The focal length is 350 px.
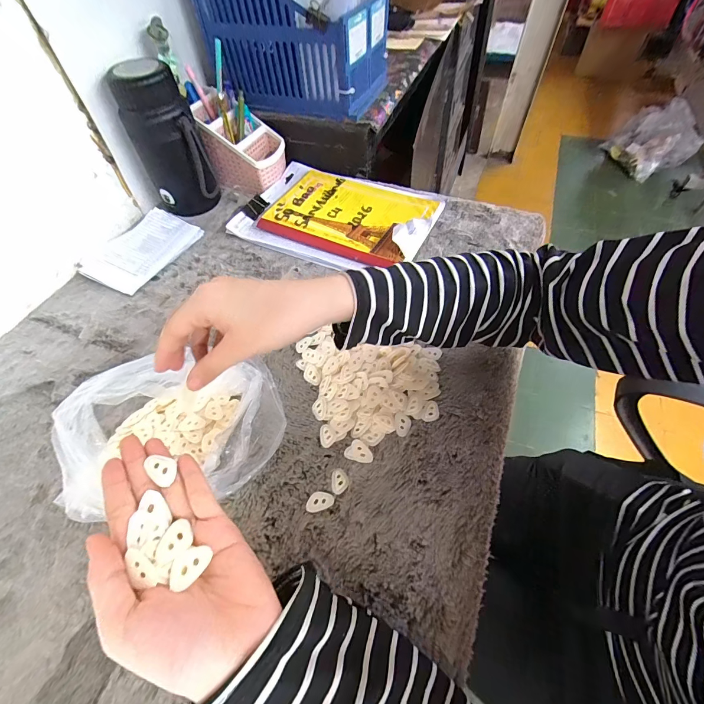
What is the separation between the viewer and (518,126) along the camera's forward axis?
78.88 inches

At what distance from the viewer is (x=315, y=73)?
55.8 cm

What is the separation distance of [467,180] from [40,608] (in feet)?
7.70

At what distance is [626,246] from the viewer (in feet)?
0.91

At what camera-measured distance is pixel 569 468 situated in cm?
50.3

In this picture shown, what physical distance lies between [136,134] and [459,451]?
2.018ft

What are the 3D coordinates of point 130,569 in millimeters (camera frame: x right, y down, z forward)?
(-130, 128, 208)

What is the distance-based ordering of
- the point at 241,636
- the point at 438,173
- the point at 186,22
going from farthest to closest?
the point at 438,173 → the point at 186,22 → the point at 241,636

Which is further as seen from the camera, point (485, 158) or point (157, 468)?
point (485, 158)

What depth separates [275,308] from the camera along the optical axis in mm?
260

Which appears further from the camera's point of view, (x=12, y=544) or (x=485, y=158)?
(x=485, y=158)

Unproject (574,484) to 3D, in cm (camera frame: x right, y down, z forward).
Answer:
(30.0, 17.8, 47.6)

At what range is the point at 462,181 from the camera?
198.3 cm

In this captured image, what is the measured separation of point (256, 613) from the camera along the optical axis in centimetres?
20.2

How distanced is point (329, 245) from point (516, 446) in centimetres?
88.5

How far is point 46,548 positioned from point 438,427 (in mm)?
384

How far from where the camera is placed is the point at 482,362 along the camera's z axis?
416 mm

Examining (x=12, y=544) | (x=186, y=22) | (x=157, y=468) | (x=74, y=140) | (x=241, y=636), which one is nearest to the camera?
(x=241, y=636)

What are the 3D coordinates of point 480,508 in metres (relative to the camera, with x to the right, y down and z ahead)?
(0.118, 0.144, 0.325)

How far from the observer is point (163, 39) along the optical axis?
1.661ft

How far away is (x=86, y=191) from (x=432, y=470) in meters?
0.62

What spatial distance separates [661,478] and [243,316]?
22.32 inches

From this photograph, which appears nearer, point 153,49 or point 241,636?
point 241,636
